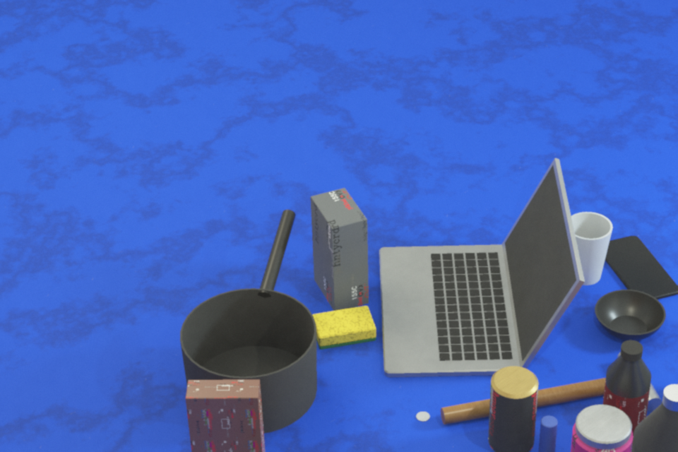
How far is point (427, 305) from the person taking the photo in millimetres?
2443

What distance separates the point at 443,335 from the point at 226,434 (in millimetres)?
441

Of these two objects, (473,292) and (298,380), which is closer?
(298,380)

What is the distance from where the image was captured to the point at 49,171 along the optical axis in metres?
2.789

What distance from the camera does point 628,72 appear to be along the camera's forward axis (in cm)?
301.1

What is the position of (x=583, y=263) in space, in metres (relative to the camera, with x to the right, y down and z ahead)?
(0.392, 0.061, 2.460)

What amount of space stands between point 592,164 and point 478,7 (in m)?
0.607

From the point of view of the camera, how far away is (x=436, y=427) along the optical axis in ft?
7.350

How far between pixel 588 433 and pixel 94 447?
71.0 cm

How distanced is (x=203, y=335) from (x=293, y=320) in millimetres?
138

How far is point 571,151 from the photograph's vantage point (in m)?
2.798

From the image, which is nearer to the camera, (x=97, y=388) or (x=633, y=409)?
(x=633, y=409)

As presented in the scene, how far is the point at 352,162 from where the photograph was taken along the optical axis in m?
2.787

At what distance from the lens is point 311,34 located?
316.1 centimetres

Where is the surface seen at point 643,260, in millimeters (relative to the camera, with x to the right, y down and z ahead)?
(500, 56, 2527)

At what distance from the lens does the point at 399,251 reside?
8.382ft

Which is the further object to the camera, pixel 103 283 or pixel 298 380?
pixel 103 283
